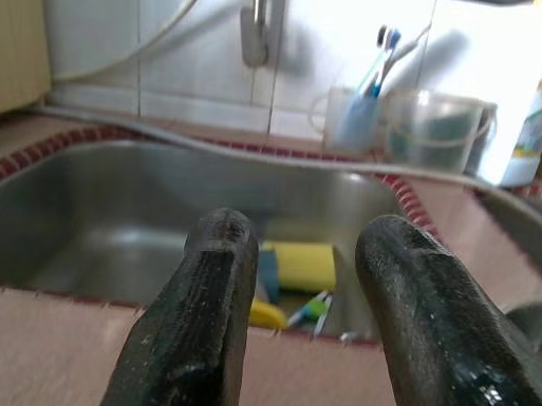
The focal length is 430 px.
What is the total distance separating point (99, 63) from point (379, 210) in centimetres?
42.1

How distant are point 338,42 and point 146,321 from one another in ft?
1.792

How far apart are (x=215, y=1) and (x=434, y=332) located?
0.563 metres

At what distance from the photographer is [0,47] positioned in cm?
45.8

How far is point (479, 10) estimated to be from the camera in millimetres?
523

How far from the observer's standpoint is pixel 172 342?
0.060 meters

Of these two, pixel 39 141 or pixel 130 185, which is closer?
pixel 39 141

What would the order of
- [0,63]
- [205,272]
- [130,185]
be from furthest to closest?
[130,185], [0,63], [205,272]

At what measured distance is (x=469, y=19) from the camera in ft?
1.731

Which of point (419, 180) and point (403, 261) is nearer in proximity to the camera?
point (403, 261)

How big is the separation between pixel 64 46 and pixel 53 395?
20.82 inches

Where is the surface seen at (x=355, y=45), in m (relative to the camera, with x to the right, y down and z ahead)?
(0.110, -0.205, 0.551)

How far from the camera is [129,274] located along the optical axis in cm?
52.9

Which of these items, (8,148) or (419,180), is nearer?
(8,148)

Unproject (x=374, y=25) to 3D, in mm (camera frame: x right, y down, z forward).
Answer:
(132, -227, 540)

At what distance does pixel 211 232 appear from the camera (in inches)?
3.50

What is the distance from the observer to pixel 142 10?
55.4cm

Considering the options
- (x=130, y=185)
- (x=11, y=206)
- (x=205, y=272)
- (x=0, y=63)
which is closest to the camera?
(x=205, y=272)

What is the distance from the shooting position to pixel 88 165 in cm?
51.3

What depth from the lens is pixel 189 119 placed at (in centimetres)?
60.6

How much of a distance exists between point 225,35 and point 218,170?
18.0 centimetres

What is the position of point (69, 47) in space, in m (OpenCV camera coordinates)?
(-0.273, -0.211, 0.579)

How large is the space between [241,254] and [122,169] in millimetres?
493
